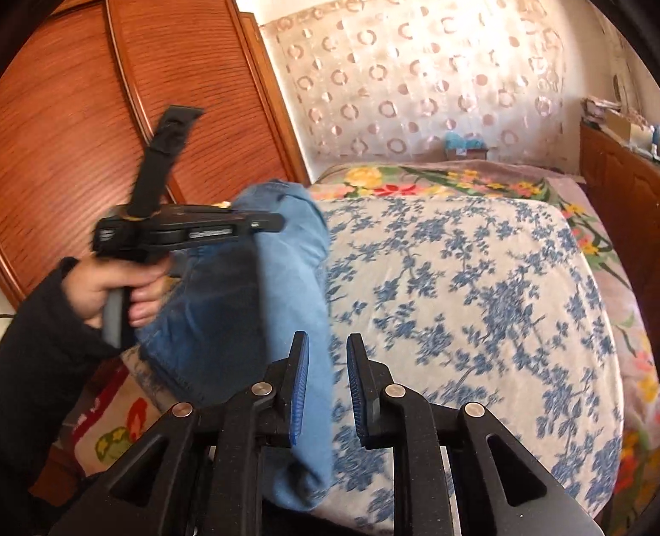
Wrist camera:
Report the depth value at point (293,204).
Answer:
28.4 cm
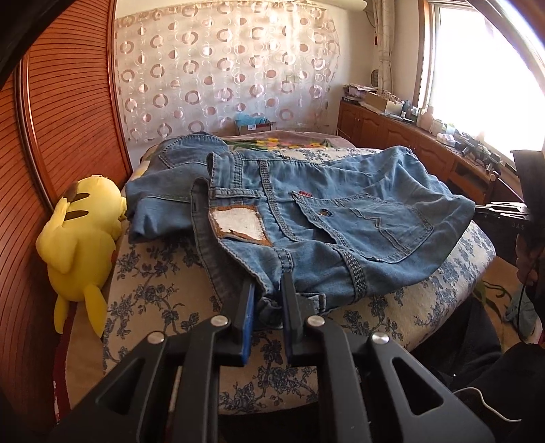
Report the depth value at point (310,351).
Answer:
6.4 cm
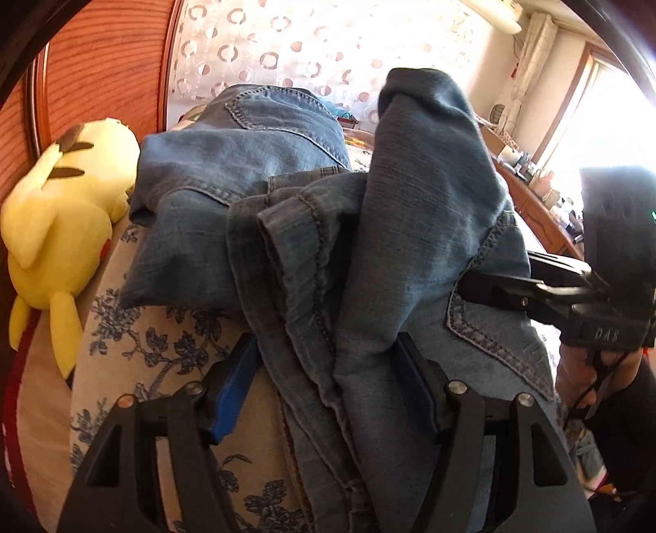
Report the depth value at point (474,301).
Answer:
12.7 cm
